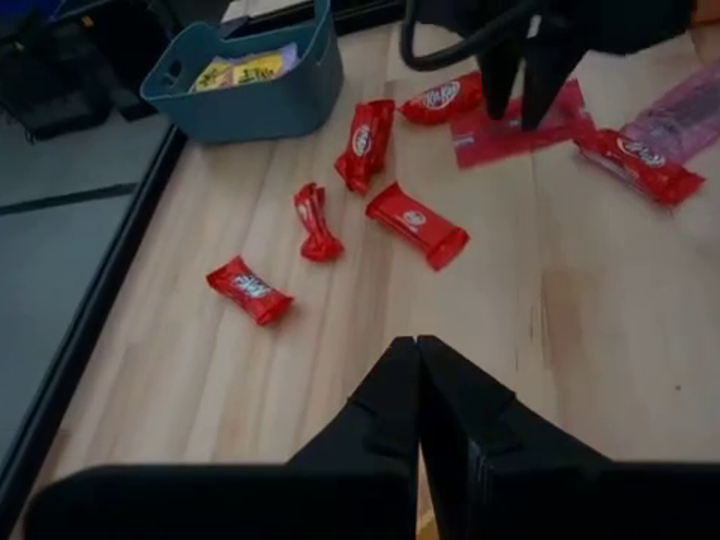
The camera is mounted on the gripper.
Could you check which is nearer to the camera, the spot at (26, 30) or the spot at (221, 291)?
spot at (221, 291)
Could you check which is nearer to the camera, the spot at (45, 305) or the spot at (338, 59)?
spot at (338, 59)
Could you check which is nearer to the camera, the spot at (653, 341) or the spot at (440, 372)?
spot at (440, 372)
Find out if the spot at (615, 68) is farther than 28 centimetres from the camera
yes
